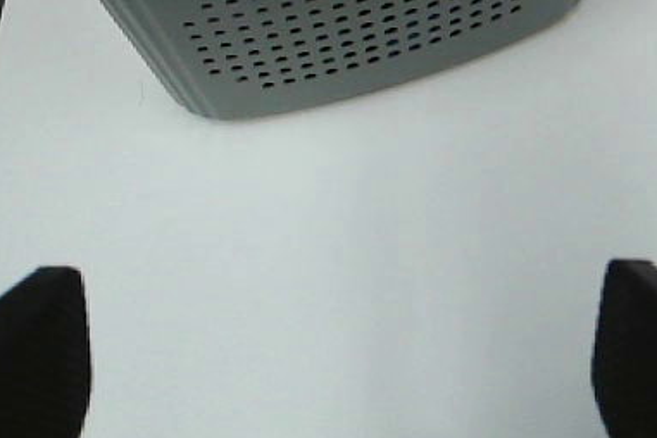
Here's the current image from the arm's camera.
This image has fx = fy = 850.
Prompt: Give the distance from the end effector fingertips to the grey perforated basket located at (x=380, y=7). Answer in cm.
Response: 25.3 cm

